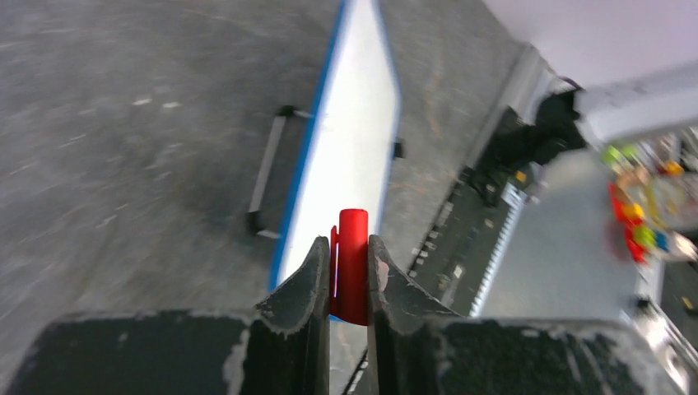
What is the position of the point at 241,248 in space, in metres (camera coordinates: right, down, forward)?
(-0.115, 0.051, 0.363)

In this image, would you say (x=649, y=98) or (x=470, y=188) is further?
(x=470, y=188)

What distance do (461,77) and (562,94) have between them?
0.537ft

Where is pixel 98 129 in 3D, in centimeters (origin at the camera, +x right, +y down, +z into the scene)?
(-23.3, -6.3, 32.0)

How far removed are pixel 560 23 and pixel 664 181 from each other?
440 millimetres

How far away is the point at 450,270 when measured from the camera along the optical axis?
0.50m

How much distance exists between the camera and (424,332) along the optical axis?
0.111 ft

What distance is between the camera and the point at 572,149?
1.605 ft

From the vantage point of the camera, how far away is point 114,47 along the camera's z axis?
13.41 inches

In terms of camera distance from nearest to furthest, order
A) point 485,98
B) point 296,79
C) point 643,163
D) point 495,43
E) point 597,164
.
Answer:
point 296,79 < point 485,98 < point 495,43 < point 597,164 < point 643,163

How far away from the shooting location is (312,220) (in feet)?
0.82

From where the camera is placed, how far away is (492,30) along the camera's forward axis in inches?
26.68

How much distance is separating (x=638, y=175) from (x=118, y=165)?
1.01 m

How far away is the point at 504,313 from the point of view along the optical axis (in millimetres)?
534

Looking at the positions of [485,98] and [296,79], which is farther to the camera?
[485,98]

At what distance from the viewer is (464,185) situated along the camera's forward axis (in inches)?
21.52

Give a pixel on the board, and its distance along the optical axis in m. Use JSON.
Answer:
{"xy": [350, 140], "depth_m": 0.312}

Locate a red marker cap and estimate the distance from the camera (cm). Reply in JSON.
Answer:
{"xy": [352, 263], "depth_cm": 11.1}

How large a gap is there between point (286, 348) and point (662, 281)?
137.1 centimetres
